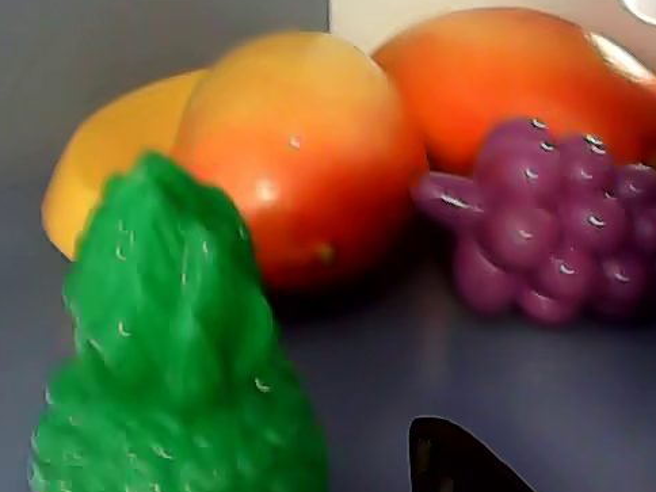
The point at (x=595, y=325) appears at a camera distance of 20 cm.
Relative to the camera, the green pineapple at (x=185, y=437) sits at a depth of 10 cm.
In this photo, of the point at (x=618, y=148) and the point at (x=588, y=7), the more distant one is the point at (x=588, y=7).
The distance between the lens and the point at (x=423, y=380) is 19 cm.
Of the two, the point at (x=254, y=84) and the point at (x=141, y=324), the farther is the point at (x=254, y=84).
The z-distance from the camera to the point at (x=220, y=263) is 9 cm.
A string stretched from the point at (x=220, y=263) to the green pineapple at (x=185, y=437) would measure 2 cm.
